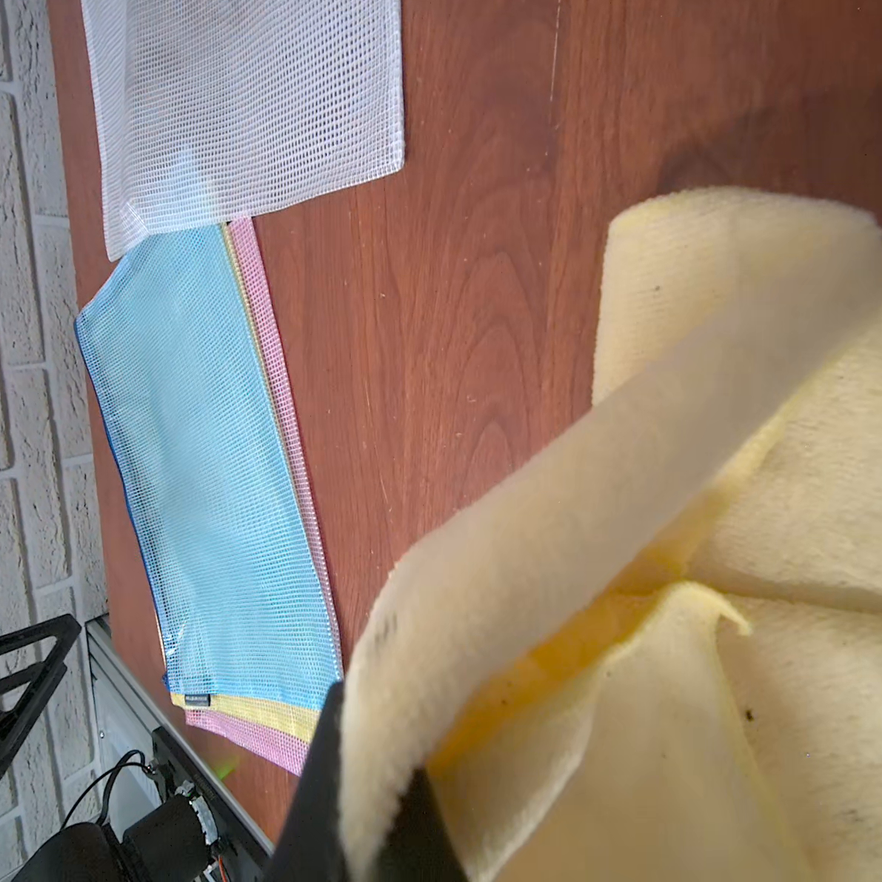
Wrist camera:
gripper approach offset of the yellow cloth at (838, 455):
2.1 in
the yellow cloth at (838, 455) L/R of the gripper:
Right
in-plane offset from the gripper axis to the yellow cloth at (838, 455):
Right by 4.6 in, then up by 1.0 in
